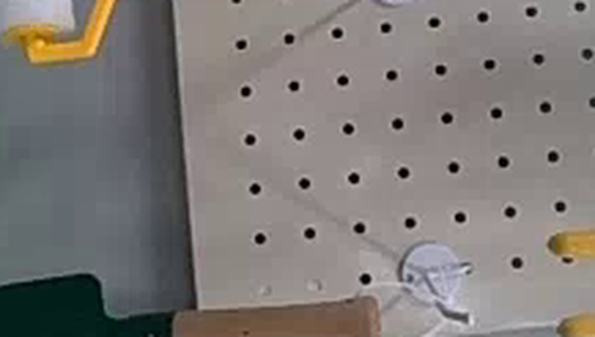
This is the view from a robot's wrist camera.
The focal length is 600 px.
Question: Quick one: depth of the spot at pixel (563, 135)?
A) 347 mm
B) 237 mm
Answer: A)

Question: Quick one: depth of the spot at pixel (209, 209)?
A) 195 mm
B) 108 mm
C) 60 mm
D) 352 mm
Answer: D)

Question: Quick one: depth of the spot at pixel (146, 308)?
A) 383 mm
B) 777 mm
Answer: A)

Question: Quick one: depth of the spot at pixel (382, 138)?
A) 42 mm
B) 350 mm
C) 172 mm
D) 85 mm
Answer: B)

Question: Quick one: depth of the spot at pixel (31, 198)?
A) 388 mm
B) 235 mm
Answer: A)

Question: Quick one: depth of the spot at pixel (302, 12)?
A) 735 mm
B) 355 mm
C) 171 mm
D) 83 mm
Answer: B)

